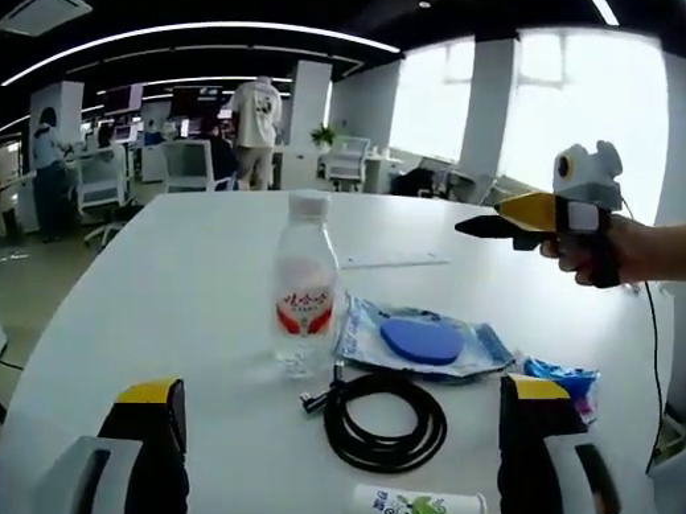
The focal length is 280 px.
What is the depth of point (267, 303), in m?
0.375
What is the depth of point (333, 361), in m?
0.290
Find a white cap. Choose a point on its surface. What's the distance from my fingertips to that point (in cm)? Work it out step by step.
Where the fingertips would meet: pixel (328, 371), depth: about 12.4 cm
White cap: pixel (304, 202), depth: about 19.6 cm
Forward = object depth - fingertip depth = 19.6 - 12.4 = 7.2 cm
Right of the fingertips: about -1.9 cm
Down from the fingertips: about -9.4 cm
Distance = sqrt(forward^2 + right^2 + down^2) = sqrt(7.2^2 + (-1.9)^2 + (-9.4)^2) = 12.0 cm
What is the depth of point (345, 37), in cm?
313.8
